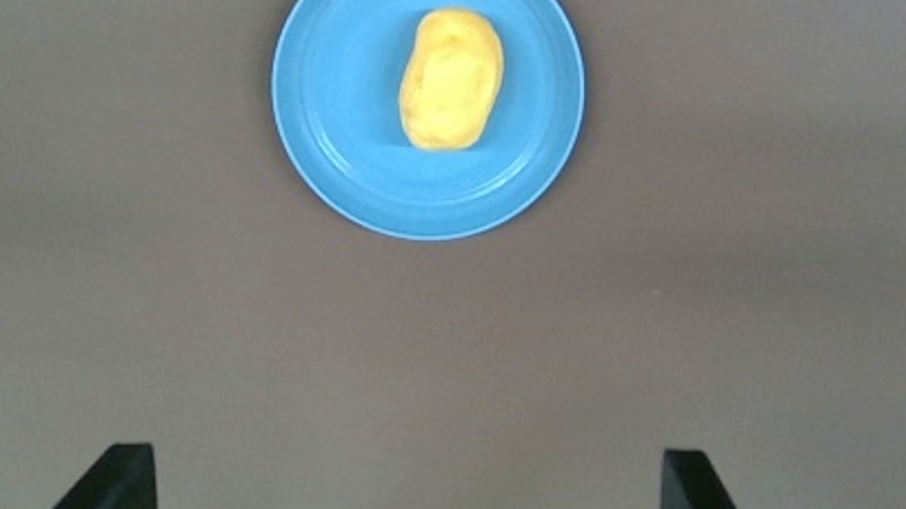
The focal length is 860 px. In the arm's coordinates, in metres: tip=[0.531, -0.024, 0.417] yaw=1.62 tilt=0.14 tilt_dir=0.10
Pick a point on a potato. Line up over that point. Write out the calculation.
Potato: pixel (451, 83)
Going straight down, the gripper lands at: (444, 98)
Offset right in the picture ≈ 0.004 m
Offset up in the picture ≈ 0.010 m
Picture right, in the arm's axes = (cos(yaw), sin(yaw)) = (cos(1.62), sin(1.62)) = (-0.049, 0.999)
Picture up, in the arm's axes = (-sin(yaw), cos(yaw)) = (-0.999, -0.049)
Move = offset right * picture right + offset up * picture up = 0.004 * (-0.049, 0.999) + 0.010 * (-0.999, -0.049) = (-0.010, 0.004) m
New position = tip + move = (0.531, -0.024) + (-0.010, 0.004) = (0.521, -0.020) m
Length of the move = sqrt((-0.010)^2 + 0.004^2) = 0.011 m
Lined up before moving (within 0.02 m)? 0.011 < 0.02, so yes
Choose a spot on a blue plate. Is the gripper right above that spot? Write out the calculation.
Blue plate: pixel (347, 38)
Going straight down, the gripper lands at: (444, 98)
Offset right in the picture ≈ -0.062 m
Offset up in the picture ≈ 0.031 m
Picture right, in the arm's axes = (cos(yaw), sin(yaw)) = (cos(1.62), sin(1.62)) = (-0.049, 0.999)
Picture up, in the arm's axes = (-sin(yaw), cos(yaw)) = (-0.999, -0.049)
Move = offset right * picture right + offset up * picture up = -0.062 * (-0.049, 0.999) + 0.031 * (-0.999, -0.049) = (-0.028, -0.063) m
New position = tip + move = (0.531, -0.024) + (-0.028, -0.063) = (0.503, -0.087) m
Length of the move = sqrt((-0.028)^2 + (-0.063)^2) = 0.069 m
Lined up (within 0.02 m)? 0.069 >= 0.02, so no
